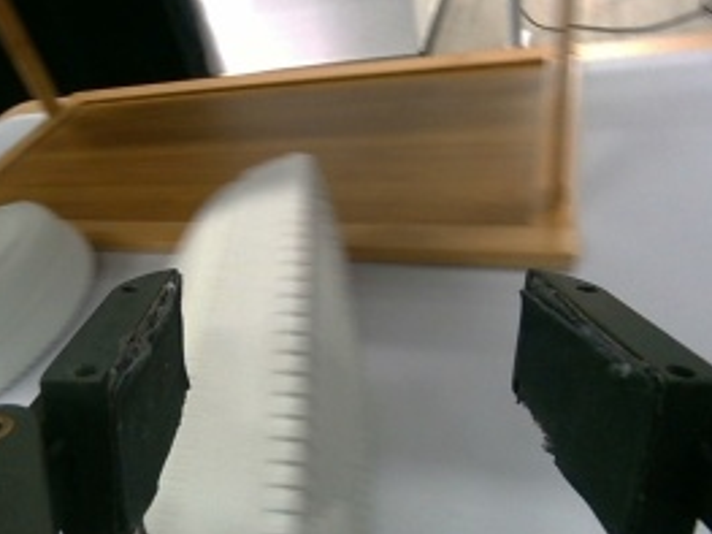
Estimate how far from the lens point (x=358, y=280) is.
Options: 65 centimetres | 30 centimetres
30 centimetres
Quick one: depth of point (x=293, y=323)?
Options: 15 centimetres | 10 centimetres
15 centimetres
What margin of depth does point (x=171, y=25) have over point (x=448, y=304)?
Options: 289 centimetres | 133 centimetres
133 centimetres
Checking: how far is point (x=469, y=163) from my camera right now?
Options: 75 centimetres | 35 centimetres
35 centimetres
